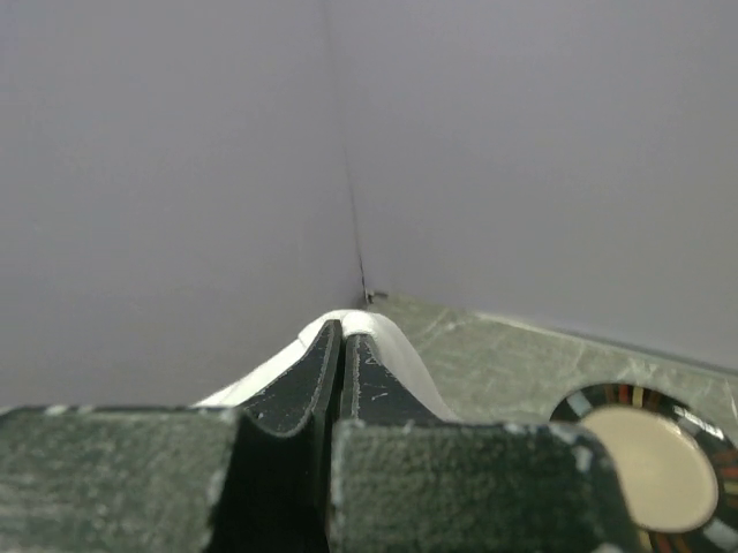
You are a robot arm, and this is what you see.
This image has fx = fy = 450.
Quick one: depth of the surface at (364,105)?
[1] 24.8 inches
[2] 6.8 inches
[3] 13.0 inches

1

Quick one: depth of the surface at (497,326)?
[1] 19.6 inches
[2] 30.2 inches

2

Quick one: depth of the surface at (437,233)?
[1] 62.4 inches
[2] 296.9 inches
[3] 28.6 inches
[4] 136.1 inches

3

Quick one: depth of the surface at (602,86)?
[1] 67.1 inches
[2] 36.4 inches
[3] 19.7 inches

3

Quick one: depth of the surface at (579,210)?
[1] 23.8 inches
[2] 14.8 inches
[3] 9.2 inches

1

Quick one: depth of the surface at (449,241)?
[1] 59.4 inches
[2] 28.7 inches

2

